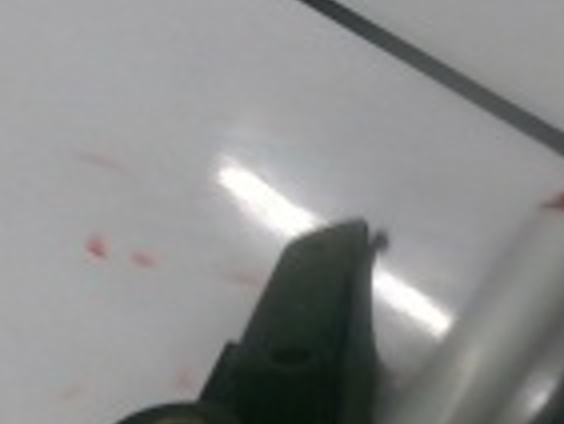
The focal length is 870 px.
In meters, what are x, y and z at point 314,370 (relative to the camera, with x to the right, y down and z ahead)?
(0.003, 0.013, 0.071)

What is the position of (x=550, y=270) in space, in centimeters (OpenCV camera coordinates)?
(3.7, 0.8, 11.5)

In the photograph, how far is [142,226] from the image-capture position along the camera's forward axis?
5.01 inches

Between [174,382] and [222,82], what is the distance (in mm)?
50

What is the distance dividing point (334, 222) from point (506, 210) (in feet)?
0.080

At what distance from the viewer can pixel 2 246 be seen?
5.06 inches

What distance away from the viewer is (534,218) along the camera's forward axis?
0.392ft

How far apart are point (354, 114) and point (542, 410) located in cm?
5.4

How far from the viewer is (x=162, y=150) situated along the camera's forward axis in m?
0.134

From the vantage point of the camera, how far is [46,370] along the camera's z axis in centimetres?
11.7

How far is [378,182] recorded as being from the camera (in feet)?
0.415

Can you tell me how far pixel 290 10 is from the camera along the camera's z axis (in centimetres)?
14.7

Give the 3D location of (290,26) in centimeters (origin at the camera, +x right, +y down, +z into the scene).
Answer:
(0.2, -3.0, 14.5)

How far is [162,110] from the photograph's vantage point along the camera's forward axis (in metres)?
0.139

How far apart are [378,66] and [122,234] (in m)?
0.047

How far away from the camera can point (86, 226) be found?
0.128 meters

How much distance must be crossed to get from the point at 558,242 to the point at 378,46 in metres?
0.045
